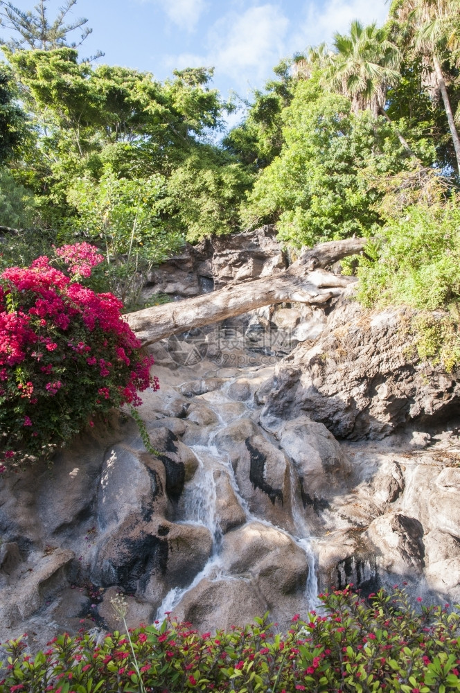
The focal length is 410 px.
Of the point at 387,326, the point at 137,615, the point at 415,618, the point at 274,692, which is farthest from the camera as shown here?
the point at 387,326

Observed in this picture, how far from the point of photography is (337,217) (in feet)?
48.6

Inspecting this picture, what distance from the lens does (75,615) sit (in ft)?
16.9

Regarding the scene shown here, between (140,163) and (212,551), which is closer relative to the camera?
(212,551)

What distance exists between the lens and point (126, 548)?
570 cm

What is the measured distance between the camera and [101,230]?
42.9ft

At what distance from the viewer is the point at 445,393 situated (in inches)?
317

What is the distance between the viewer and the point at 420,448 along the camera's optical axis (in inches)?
330

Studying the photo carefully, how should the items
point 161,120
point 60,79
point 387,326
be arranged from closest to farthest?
point 387,326 → point 60,79 → point 161,120

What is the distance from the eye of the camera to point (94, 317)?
20.8 feet

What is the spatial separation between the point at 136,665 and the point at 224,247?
18.4 m

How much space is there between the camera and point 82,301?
6273mm

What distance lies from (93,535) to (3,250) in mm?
8950

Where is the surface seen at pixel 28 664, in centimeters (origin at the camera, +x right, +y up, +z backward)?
(-138, -218, -279)

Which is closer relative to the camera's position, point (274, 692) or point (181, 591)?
point (274, 692)

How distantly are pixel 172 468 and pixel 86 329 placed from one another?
272 centimetres

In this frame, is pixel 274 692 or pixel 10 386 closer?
pixel 274 692

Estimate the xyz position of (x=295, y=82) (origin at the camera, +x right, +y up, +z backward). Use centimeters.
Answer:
(360, 1451, -2238)

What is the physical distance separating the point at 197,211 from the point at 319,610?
17.1m

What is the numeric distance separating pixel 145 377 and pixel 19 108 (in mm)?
9182

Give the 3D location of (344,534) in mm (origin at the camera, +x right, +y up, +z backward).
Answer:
(1805, -2960, -6398)

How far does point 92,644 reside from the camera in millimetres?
3258

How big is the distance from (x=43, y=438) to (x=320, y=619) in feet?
14.2
